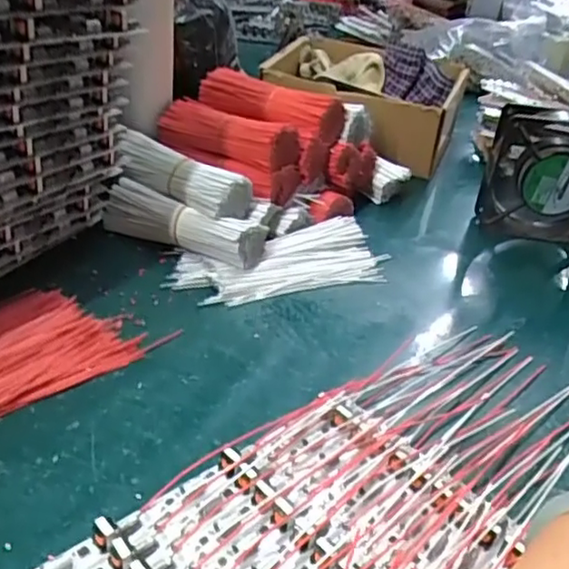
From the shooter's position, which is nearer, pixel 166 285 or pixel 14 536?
pixel 14 536

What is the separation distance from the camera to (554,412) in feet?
1.368

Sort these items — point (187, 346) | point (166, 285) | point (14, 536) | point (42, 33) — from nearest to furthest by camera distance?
point (14, 536), point (42, 33), point (187, 346), point (166, 285)

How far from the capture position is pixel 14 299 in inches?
17.64

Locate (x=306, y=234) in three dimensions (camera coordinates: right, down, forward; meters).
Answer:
(0.019, -0.044, 0.560)

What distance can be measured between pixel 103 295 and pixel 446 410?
0.260m

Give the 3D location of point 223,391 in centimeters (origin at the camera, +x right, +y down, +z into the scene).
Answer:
(-4.0, 7.0, 41.1)

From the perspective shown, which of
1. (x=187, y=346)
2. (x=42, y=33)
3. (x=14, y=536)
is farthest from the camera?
(x=187, y=346)

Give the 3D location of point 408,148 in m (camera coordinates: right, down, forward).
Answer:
(0.141, -0.154, 0.719)

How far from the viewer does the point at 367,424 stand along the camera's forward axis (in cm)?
37.1

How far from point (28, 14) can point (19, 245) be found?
17.5 centimetres

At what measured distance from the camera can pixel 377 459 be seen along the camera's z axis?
1.152ft

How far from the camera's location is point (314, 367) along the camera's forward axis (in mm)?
439

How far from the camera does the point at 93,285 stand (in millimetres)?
485

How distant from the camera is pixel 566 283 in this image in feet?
1.881

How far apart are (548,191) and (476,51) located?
0.535 m

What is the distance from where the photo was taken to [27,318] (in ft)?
1.395

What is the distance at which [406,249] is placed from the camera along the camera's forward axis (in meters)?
0.587

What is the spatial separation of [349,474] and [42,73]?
0.992ft

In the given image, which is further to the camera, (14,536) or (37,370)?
(37,370)

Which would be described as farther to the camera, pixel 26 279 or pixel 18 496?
pixel 26 279

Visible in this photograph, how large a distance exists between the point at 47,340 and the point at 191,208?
16.6 centimetres

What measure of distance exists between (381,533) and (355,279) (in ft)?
0.831
